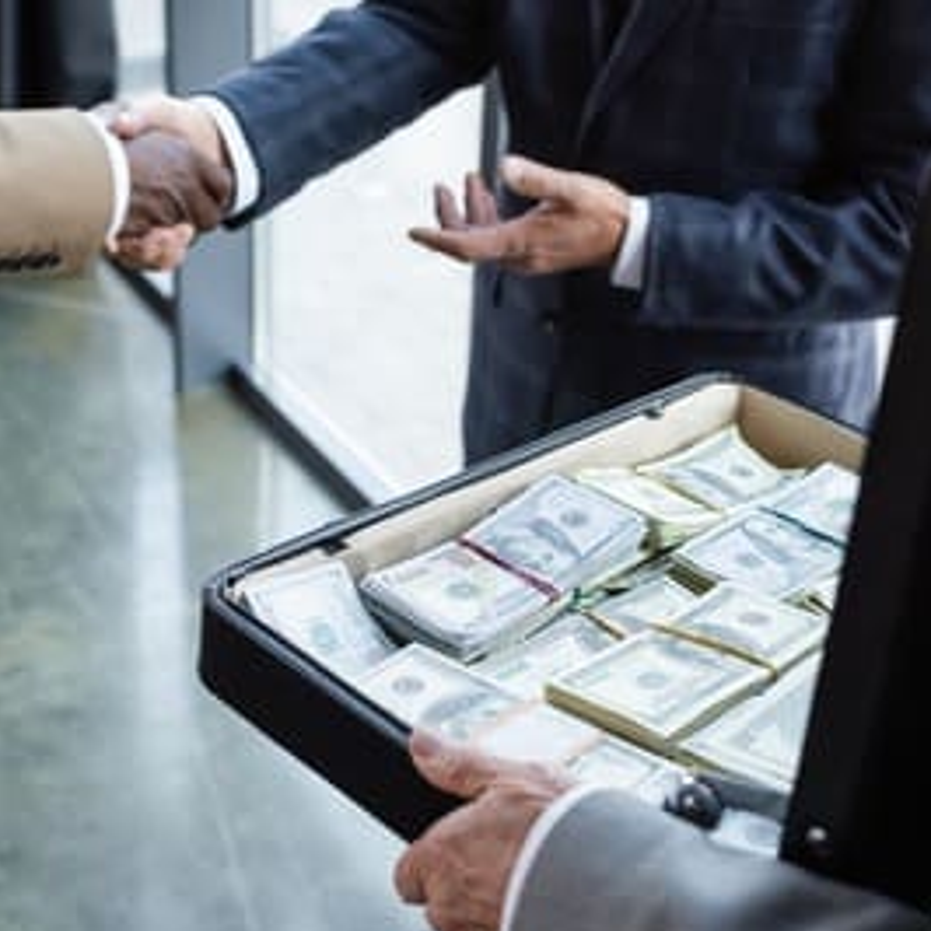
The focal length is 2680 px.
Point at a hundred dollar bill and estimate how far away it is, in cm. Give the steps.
Location: (656, 687)
Endpoints: (547, 698), (768, 677)
Apparent size = √((768 - 547)² + (698 - 677)²) = 222 px
Physical size ≈ 12.8 cm
Depth = focal length × physical size / apparent size = 2680 × 12.8 / 222 = 154.5 cm
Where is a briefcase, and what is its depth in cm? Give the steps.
Location: (425, 523)
Endpoints: (243, 712), (761, 390)
Apparent size = √((761 - 243)² + (712 - 390)²) = 610 px
Physical size ≈ 36.2 cm
Depth = focal length × physical size / apparent size = 2680 × 36.2 / 610 = 159.0 cm
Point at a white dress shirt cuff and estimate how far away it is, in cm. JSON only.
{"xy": [530, 862], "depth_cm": 136.0}
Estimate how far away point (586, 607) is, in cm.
165.7
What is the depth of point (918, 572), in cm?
124.8
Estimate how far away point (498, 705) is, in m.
1.555
